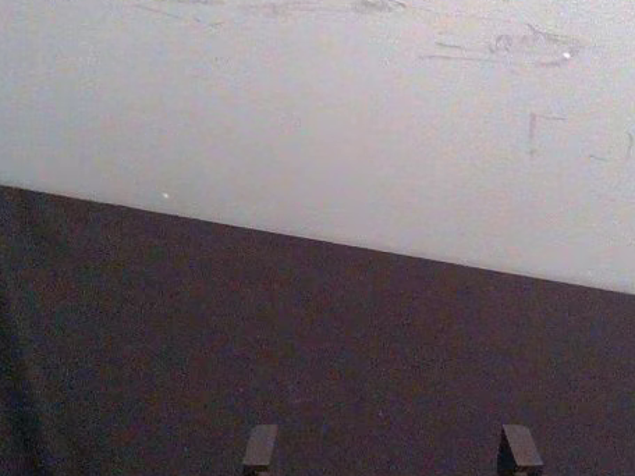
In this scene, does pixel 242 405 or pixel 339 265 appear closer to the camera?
pixel 242 405

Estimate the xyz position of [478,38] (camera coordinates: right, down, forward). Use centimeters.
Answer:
(9.5, -11.8, 32.3)

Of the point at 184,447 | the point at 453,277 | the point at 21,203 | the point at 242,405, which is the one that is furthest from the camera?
the point at 21,203

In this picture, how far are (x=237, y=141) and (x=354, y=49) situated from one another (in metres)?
0.10

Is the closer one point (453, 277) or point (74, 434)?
point (74, 434)

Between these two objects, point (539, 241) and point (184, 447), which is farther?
point (539, 241)

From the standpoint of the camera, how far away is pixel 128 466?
0.24 metres

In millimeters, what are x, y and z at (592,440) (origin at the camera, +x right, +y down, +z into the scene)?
(141, 104, 264)

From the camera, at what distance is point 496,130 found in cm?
34.5

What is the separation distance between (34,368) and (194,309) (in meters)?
0.09

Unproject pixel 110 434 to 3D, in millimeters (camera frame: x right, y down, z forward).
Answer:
(-95, 91, 255)

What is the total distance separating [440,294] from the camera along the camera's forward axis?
1.149 ft

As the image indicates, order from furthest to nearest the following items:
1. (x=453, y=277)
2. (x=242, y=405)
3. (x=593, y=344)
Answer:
(x=453, y=277) > (x=593, y=344) > (x=242, y=405)

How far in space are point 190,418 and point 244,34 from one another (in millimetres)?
233

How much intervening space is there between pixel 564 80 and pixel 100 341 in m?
0.30

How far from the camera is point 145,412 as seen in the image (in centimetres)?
26.5

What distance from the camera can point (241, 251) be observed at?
38.1cm

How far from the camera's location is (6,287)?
0.33m

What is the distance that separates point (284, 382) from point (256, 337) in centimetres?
3.6

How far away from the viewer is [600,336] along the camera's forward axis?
0.32 meters

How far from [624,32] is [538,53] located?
1.88 inches

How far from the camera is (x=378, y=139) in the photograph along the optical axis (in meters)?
0.37

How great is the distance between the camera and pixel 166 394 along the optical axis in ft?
0.90
